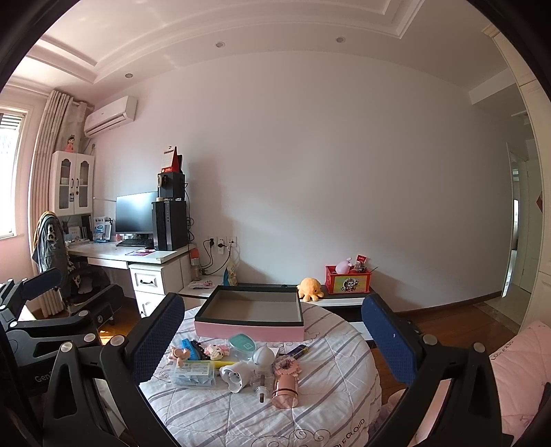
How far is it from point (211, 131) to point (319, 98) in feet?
3.15

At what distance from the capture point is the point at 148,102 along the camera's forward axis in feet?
5.26

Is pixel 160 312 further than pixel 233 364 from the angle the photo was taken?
No

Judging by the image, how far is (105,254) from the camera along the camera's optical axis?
1233 mm

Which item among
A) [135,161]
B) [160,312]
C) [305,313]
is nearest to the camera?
[160,312]

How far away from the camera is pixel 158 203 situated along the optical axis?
133.8cm

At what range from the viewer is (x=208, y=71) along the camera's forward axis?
1522 mm

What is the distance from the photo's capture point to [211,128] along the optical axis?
1.59 m

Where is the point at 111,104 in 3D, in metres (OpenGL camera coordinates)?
(-1.746, 1.436, -1.466)

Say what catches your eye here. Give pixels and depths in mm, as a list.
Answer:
- low bench (340,299): 1359 mm
- red bin (348,280): 1429 mm
- orange plush (310,289): 1372 mm

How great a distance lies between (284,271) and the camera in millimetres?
1668

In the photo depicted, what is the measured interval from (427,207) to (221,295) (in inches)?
71.56

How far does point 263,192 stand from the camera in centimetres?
161.8

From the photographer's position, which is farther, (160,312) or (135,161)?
(135,161)

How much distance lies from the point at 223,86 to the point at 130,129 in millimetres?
1079

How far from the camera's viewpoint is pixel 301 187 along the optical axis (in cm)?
159.1

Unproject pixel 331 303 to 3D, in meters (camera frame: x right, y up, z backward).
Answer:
(0.396, -0.445, -1.303)

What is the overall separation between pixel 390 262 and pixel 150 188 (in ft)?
7.27
